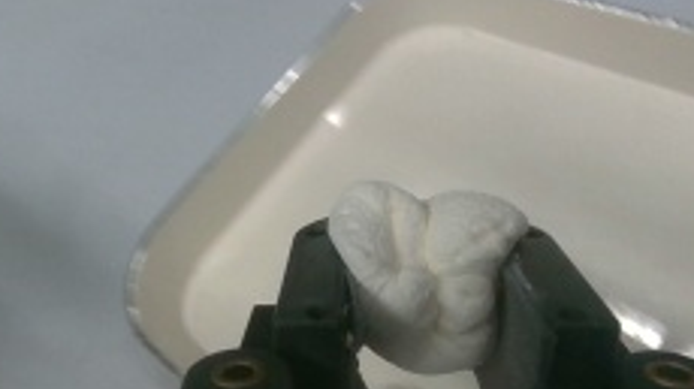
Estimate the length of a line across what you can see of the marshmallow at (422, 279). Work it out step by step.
Actual size ≈ 2.9 cm
Opposite edges: (413, 373), (432, 196)
Size in pixels = √((432 - 413)² + (373 - 196)²) = 178 px
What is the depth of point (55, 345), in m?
0.210
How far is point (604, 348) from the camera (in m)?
0.074
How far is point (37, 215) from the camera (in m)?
0.245
